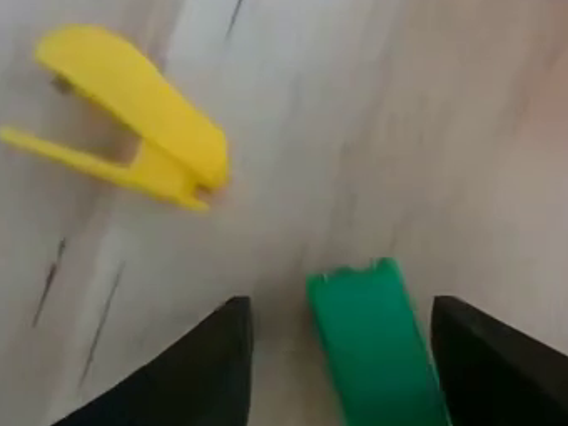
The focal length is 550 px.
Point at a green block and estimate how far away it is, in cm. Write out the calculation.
Location: (381, 370)
Endpoints: (334, 382), (429, 356)
Size in pixels = sqrt((429 - 334)**2 + (382 - 356)**2) = 98 px
True size ~ 1.7 cm
Distance = focal length * true size / size in pixels = 550 * 1.7 / 98 = 9.5 cm
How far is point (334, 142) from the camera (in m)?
0.11
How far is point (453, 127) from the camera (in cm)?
11.6
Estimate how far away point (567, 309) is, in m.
0.12
